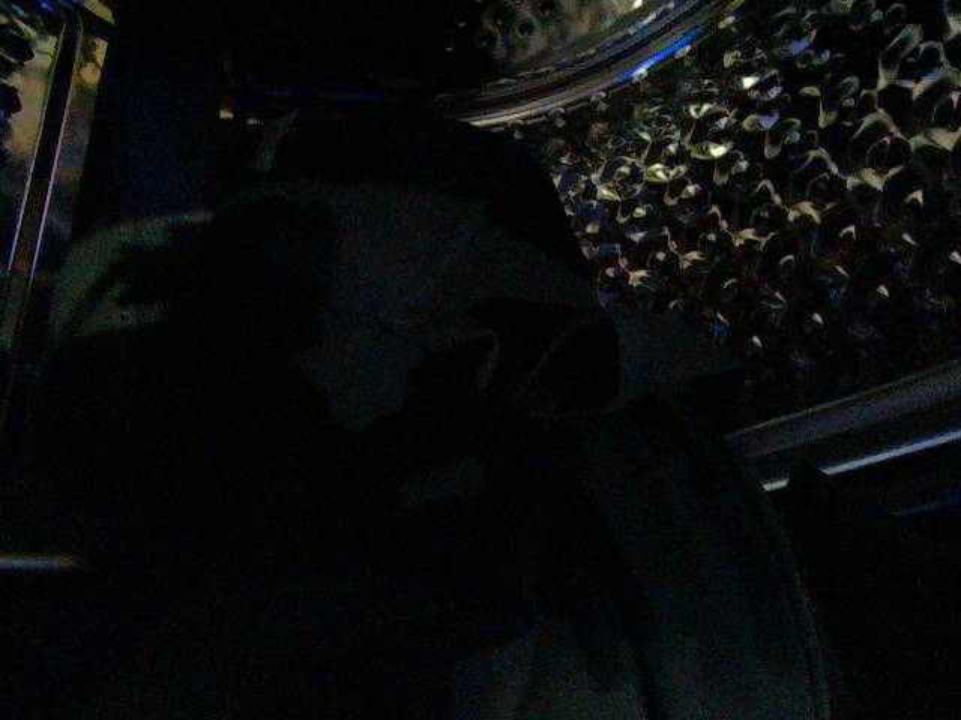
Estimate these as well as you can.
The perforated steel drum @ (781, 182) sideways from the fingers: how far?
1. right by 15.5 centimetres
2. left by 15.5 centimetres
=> 1
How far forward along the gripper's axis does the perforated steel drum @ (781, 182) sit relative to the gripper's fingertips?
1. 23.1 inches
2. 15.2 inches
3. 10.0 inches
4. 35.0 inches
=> 3
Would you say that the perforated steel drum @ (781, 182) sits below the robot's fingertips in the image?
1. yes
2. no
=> 2
